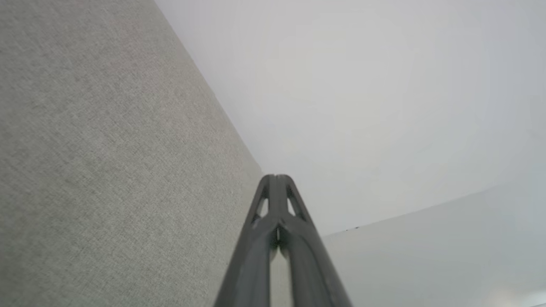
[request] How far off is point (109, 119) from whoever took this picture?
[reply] about 21.4 cm
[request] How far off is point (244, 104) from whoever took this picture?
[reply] about 66.0 cm
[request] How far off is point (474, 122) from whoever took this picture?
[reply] about 61.9 cm
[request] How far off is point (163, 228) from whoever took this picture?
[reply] about 22.8 cm
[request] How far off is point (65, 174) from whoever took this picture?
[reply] about 16.9 cm
